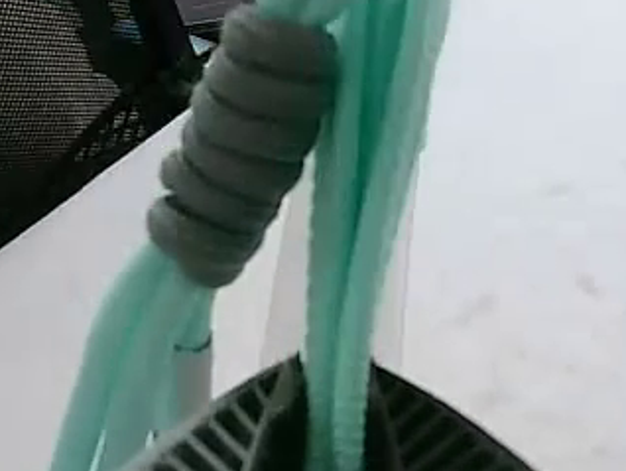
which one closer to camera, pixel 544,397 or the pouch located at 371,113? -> pouch located at 371,113
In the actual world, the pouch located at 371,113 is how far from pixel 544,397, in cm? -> 20.5
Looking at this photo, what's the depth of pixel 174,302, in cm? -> 12.5
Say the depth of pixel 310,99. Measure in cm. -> 11.6
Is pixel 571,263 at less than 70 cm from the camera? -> Yes.
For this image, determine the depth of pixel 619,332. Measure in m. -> 0.305
